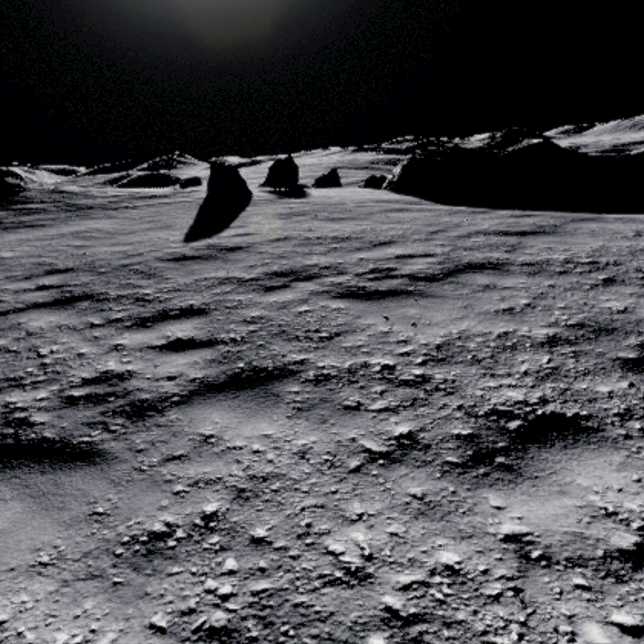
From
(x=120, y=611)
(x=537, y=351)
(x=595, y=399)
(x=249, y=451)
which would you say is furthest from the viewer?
(x=537, y=351)

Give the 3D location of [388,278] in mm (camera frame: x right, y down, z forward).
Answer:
(866, -585, 6680)

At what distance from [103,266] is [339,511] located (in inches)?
299

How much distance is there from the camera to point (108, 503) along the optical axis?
270 cm

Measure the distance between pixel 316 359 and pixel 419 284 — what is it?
2.45 m

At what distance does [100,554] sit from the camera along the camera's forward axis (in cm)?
235

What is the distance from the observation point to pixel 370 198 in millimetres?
15967

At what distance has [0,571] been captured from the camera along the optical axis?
227 centimetres

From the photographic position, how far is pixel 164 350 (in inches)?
189

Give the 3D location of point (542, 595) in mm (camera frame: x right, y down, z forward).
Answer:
(887, 1117, 2081)

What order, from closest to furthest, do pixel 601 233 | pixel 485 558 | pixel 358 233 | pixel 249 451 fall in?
1. pixel 485 558
2. pixel 249 451
3. pixel 601 233
4. pixel 358 233

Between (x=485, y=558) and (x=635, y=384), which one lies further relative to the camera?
(x=635, y=384)

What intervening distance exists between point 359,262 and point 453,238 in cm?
214

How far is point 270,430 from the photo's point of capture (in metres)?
3.34

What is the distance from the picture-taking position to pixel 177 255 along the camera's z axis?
29.5 feet

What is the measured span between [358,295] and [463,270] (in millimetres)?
1649

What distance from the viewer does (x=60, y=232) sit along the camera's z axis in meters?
12.7

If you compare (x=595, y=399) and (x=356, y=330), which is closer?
(x=595, y=399)

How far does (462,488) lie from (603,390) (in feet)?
5.14

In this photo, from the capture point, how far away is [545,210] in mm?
13265

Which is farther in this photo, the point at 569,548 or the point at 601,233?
the point at 601,233

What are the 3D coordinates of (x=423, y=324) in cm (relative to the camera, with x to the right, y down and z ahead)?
(100, 2, 502)

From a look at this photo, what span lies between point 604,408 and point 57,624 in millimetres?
3363
